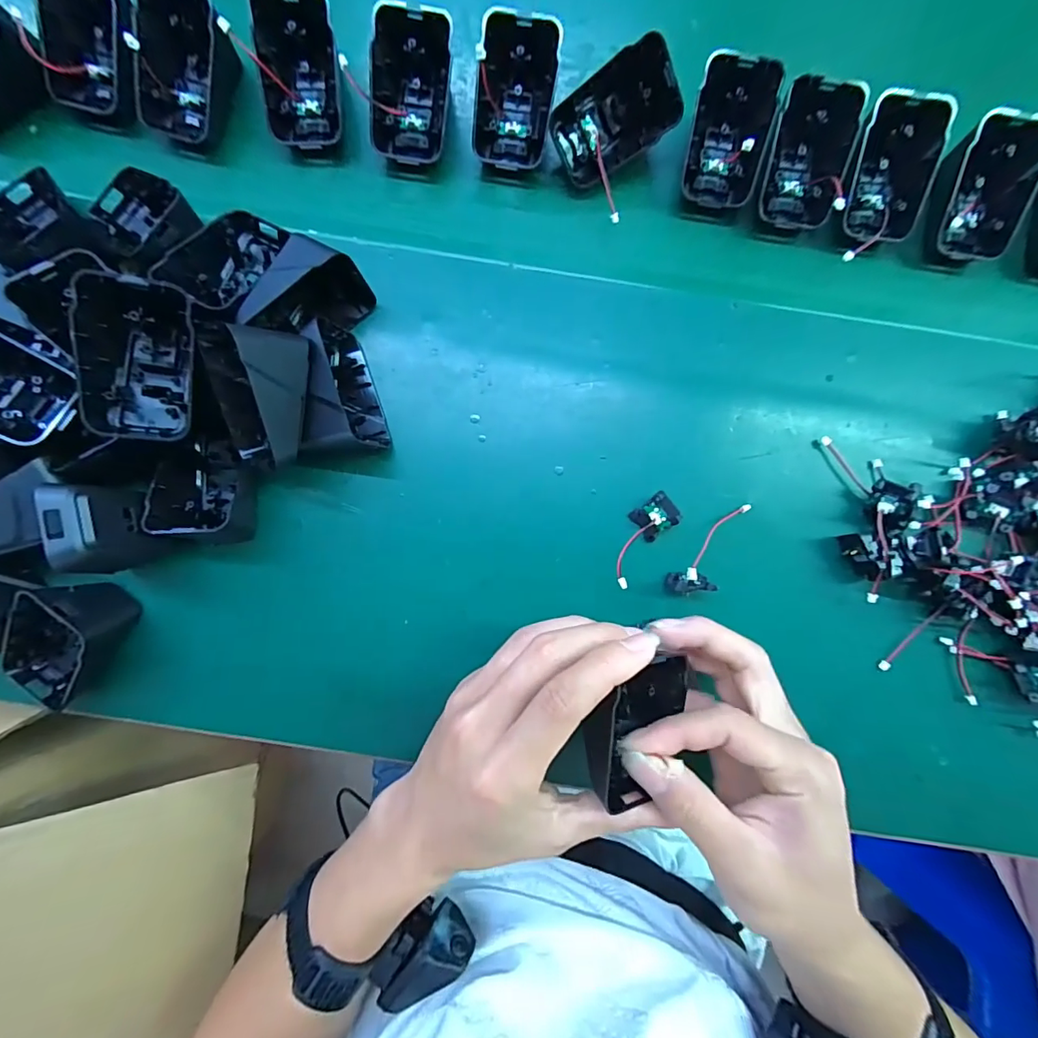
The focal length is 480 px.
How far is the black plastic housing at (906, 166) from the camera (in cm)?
28.2
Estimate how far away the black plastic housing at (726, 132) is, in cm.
28.2
